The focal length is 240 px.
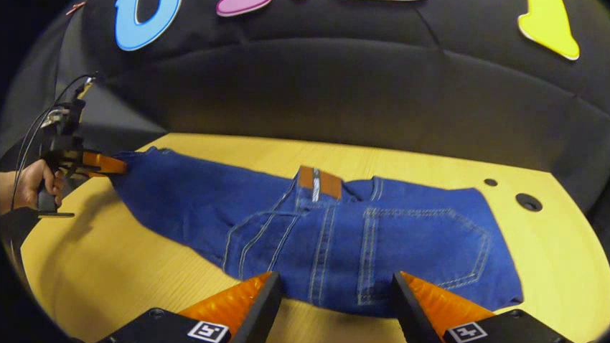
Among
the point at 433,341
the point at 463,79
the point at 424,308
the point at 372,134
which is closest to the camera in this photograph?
the point at 433,341

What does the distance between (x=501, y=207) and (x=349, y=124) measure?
1.129 feet

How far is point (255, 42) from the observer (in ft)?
1.24

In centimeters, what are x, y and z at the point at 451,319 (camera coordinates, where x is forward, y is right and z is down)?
(6.8, 6.5, 7.8)

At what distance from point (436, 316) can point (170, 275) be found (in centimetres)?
27.5

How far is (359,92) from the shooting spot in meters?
0.40

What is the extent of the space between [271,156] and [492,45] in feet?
1.65

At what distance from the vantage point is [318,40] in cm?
34.2

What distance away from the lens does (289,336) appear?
144 mm

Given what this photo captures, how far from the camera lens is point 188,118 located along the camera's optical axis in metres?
0.63

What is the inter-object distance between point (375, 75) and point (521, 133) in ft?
1.07

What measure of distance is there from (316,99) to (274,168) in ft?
0.59

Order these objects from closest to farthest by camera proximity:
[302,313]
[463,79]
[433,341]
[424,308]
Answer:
[433,341], [424,308], [302,313], [463,79]

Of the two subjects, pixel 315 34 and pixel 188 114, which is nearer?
pixel 315 34

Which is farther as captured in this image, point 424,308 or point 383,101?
point 383,101

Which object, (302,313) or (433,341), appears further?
(302,313)

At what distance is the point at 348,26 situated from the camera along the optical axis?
0.31m

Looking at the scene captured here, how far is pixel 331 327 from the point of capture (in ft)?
0.49

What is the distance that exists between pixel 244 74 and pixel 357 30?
25.8 centimetres

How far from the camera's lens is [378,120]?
431mm

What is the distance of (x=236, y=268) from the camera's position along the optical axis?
0.697ft

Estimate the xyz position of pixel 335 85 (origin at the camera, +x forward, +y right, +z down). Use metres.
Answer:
(0.404, 0.054, -0.185)

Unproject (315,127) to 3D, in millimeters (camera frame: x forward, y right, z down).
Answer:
(503, 22, -112)
